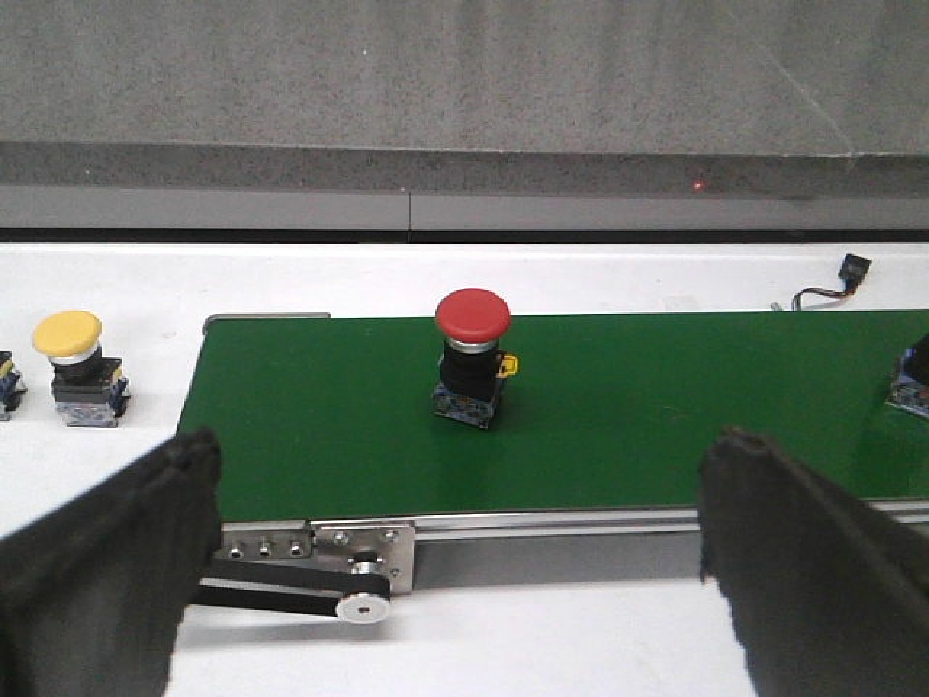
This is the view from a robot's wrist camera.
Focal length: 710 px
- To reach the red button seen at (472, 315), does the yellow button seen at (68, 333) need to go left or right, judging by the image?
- Right.
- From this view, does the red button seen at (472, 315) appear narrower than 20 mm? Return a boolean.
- False
